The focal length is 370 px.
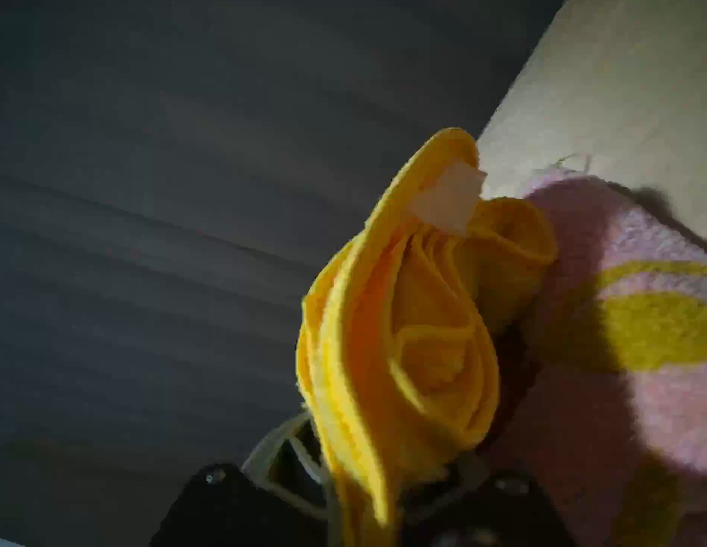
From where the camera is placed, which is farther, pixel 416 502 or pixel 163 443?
pixel 163 443

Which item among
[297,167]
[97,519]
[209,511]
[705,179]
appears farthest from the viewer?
[97,519]

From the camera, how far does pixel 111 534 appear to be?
5.333 ft

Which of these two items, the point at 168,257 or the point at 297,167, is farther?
the point at 168,257

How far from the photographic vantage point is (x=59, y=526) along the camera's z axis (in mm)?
1538

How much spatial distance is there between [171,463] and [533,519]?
2.243m

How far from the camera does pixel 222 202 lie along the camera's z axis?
0.928 metres

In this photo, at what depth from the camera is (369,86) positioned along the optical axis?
0.777 meters

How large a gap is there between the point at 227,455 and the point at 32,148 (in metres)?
1.578

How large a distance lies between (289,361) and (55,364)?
92.9 cm

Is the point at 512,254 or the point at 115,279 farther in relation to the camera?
the point at 115,279

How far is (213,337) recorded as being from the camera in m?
1.217

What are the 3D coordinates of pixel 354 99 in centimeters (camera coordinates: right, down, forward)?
(0.1, -37.9, 79.5)

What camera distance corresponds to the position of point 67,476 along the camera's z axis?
5.676ft

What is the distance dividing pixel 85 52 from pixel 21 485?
7.392 feet

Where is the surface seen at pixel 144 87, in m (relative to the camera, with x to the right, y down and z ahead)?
(-0.448, -0.403, 0.745)

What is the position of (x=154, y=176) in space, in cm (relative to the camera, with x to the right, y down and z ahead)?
(-48.2, -24.0, 87.2)

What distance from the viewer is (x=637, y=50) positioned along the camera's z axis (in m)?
0.181

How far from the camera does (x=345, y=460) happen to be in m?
0.079

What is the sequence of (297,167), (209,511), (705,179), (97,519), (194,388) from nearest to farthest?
(209,511) < (705,179) < (297,167) < (194,388) < (97,519)

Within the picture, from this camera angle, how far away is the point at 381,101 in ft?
2.621

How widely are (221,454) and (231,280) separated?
117.0 centimetres

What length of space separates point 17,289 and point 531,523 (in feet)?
4.896
